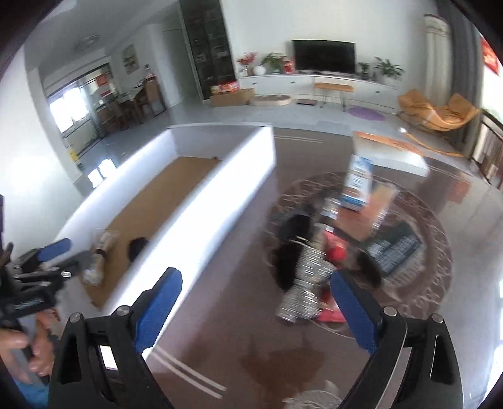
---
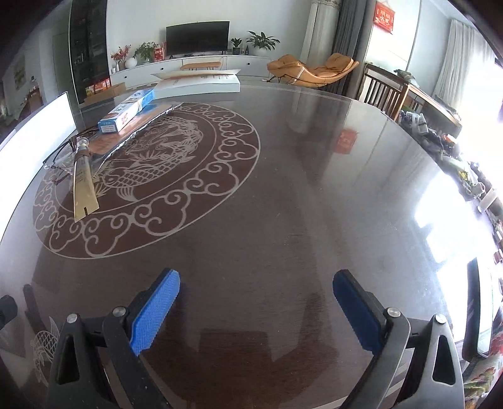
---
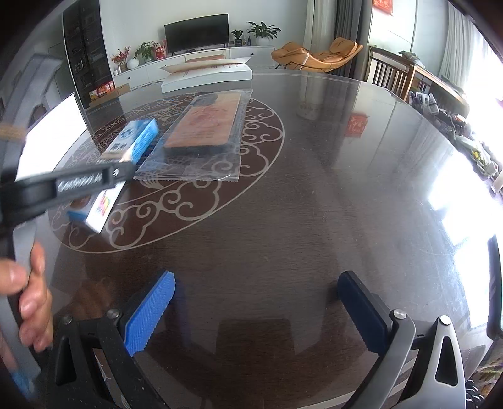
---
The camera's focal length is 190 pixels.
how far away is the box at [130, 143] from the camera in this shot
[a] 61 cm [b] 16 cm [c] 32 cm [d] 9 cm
b
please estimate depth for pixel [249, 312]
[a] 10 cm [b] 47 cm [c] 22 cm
a
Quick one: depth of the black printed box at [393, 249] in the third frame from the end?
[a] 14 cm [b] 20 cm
b
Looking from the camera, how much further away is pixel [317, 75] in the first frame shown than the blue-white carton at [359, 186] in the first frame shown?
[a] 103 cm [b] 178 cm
b
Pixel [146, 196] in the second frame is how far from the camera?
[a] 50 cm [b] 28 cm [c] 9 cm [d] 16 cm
d
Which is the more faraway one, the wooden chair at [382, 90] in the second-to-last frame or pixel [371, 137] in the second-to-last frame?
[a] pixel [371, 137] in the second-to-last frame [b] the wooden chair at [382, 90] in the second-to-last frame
b
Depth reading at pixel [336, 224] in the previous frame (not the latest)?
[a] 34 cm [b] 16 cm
b
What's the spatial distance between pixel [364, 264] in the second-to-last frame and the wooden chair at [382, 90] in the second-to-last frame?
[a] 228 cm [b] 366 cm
a
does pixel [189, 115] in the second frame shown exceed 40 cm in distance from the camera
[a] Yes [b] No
b
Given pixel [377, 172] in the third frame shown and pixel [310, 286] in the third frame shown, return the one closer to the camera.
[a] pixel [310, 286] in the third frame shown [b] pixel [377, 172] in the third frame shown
a
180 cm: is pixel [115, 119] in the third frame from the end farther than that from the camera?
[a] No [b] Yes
b
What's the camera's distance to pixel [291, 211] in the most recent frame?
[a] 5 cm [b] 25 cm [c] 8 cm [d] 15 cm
d
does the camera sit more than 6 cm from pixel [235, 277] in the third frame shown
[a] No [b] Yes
b
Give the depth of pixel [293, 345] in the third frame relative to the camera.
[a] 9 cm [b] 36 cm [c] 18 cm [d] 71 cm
a
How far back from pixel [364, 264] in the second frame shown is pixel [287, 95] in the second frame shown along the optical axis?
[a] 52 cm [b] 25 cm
b
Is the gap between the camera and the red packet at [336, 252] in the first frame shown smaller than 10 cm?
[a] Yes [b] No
b
